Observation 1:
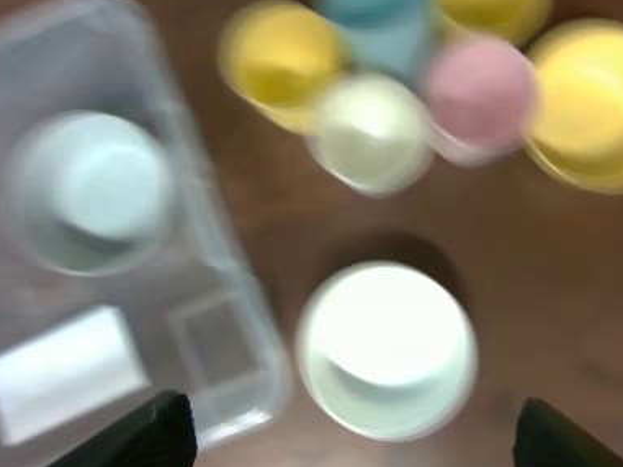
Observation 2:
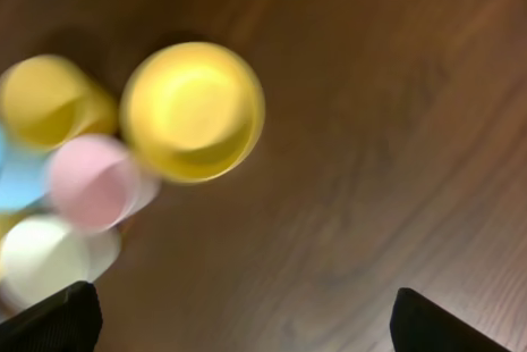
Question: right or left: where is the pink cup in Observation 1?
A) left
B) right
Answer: B) right

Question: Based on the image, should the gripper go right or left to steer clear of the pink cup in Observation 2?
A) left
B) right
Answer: B) right

